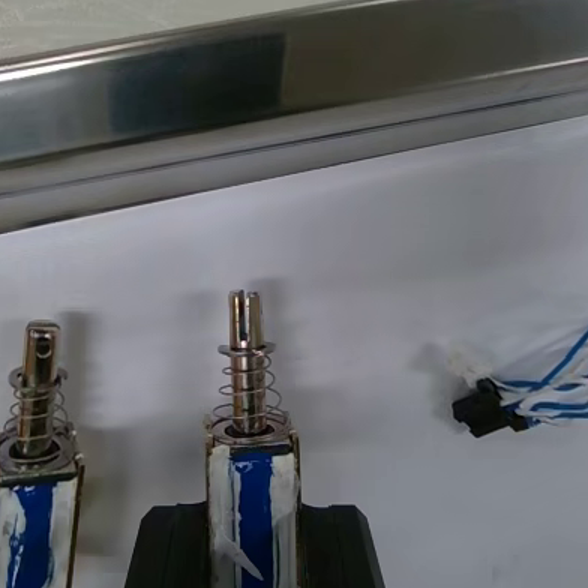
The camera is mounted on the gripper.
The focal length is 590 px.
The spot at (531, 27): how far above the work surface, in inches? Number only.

1.2

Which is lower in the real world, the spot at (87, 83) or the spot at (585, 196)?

spot at (585, 196)

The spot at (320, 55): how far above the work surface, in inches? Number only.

1.2

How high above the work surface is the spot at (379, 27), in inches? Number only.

1.2

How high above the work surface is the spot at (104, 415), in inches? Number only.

0.0

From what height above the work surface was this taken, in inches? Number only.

4.1

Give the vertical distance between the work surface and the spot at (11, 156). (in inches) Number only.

1.2

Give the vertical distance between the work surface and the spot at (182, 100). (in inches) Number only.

1.2

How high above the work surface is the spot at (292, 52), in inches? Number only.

1.2

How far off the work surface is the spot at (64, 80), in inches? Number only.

1.2

